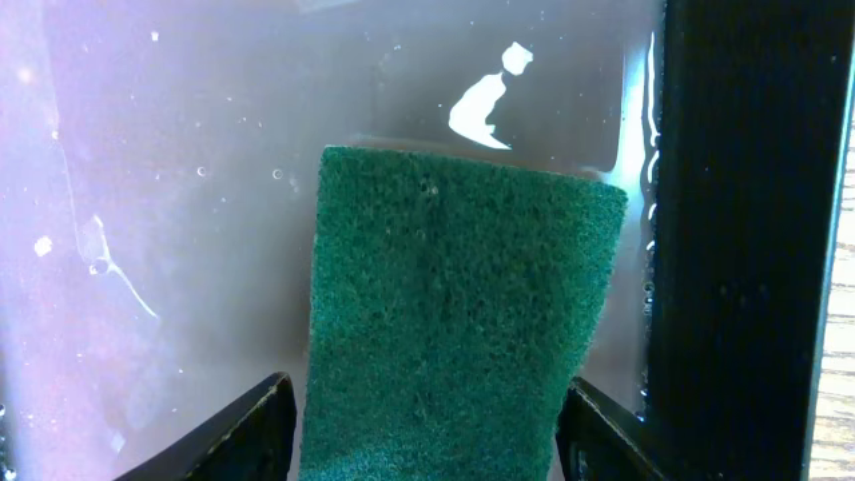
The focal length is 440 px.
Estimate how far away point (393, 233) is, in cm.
7.8
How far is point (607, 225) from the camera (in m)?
0.075
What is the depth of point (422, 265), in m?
0.079
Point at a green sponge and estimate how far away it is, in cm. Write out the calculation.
Location: (464, 245)
Edges: (312, 312), (590, 333)
Size in the image = √((590 − 312)² + (333 − 312)²) = 279 px
Physical size ≈ 5.1 cm
Depth = focal length × physical size ÷ size in the image = 440 × 5.1 ÷ 279 = 8.0 cm
